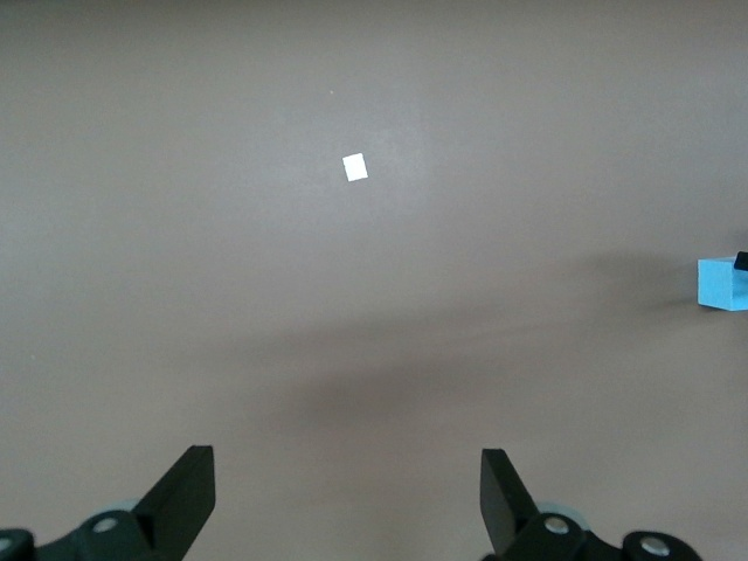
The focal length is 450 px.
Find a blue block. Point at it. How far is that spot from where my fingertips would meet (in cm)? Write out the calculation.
Where the fingertips would meet: pixel (349, 456), depth ≈ 16.4 cm
Blue block: pixel (722, 284), depth ≈ 54.6 cm
Ahead = object depth − fingertip depth = 54.6 − 16.4 = 38.2 cm
Right of the fingertips ≈ 43.0 cm
Down from the fingertips ≈ -6.3 cm
Total distance = √(ahead² + right² + down²) = √(38.2² + 43.0² + (-6.3)²) = 57.9 cm
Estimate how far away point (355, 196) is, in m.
0.55
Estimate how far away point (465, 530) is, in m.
0.61
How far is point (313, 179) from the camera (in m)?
0.55
